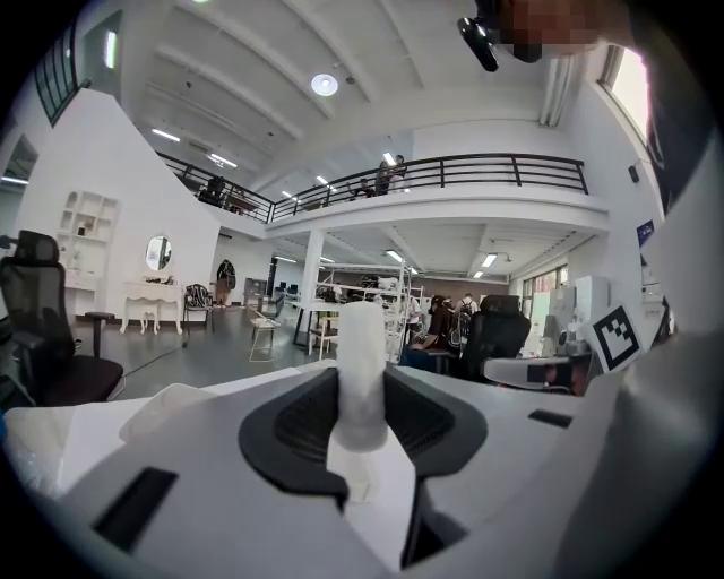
Q1. How far away does the spot at pixel (218, 337) sit from the point where this was shot? (Unit: feet) Digits only.
A1. 7.5

Q2. How far into the scene is the spot at pixel (309, 249), counting from the camera? (Unit: feet) Digits only.
A2. 12.2

Q3. Quick one: depth of the spot at pixel (321, 204)? (Unit: feet) Digits only.
A3. 13.7

Q4. How far from the camera would you say the spot at pixel (353, 135) is? (Unit: feet) Digits only.
A4. 11.9

Q5. Out of the spot at pixel (505, 187) and the spot at pixel (476, 171), which is closer in?
A5. spot at pixel (505, 187)

Q6. Does the spot at pixel (334, 190) fall at a range of less than 30 feet from the camera?
A6. Yes.

